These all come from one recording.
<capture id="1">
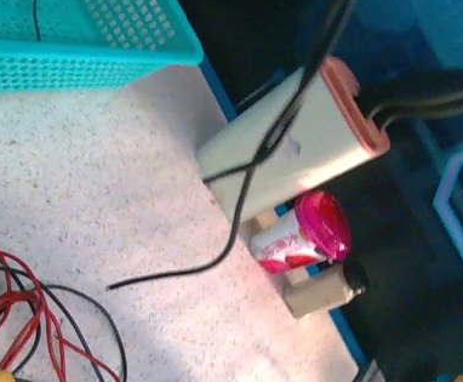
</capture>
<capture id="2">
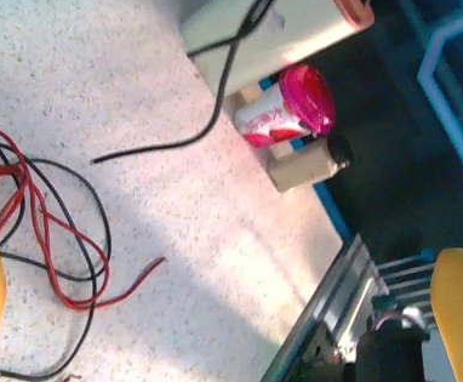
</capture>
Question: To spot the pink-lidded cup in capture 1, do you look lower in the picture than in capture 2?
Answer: yes

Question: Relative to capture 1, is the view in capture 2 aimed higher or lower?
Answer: lower

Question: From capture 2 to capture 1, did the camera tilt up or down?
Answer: up

